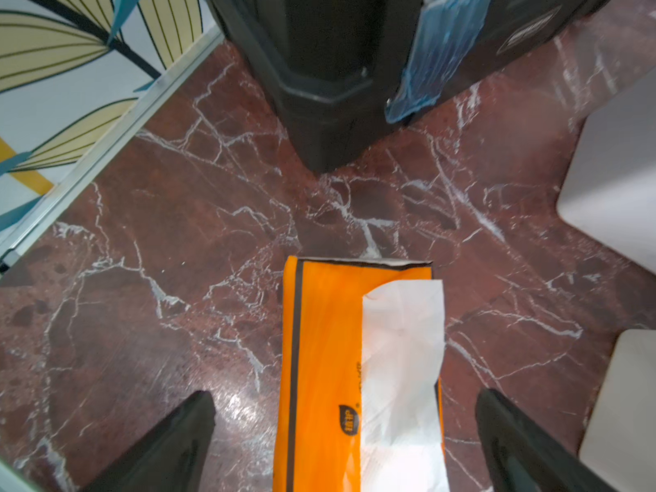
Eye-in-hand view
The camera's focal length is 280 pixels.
The point at column 191, row 62: more than 11 cm from the lens or not?
1: Yes 2: No
1
camera to the point at column 148, row 110 distance pls
1: 24.9 cm 2: 15.7 cm 3: 39.5 cm 4: 9.9 cm
1
I need to know which of the point at column 365, row 39 and the point at column 417, row 154 is farther from the camera.
1: the point at column 417, row 154 2: the point at column 365, row 39
1
checking depth order, the point at column 27, row 86 or the point at column 38, row 188 nearer the camera?
1: the point at column 27, row 86 2: the point at column 38, row 188
1
Checking: how far is the point at column 538, row 176 from my camera right now?
1: 36.1 cm 2: 73.7 cm 3: 25.2 cm 4: 51.6 cm
3
